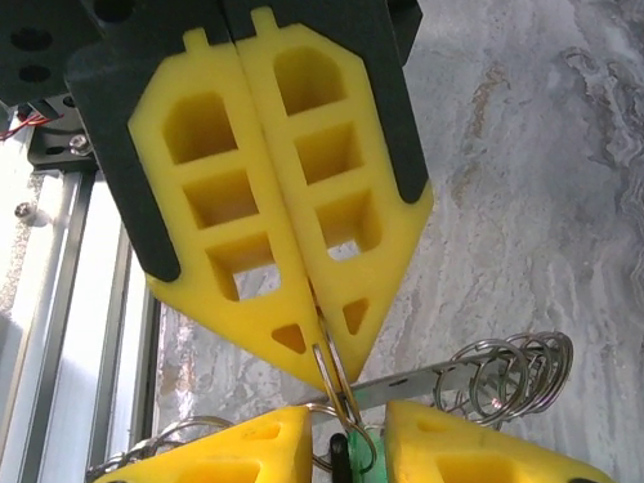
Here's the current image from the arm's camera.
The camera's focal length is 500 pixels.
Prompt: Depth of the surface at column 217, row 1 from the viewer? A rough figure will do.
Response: Around 8 centimetres

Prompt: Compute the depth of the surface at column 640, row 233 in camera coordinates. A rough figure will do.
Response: Around 27 centimetres

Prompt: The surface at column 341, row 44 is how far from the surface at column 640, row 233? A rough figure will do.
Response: Around 25 centimetres

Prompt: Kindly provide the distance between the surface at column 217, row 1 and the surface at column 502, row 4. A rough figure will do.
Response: Around 35 centimetres

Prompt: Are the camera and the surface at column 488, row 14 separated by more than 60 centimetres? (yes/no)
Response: No

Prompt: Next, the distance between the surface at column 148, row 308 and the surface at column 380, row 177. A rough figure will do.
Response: Around 21 centimetres

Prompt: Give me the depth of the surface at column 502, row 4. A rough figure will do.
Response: Around 37 centimetres

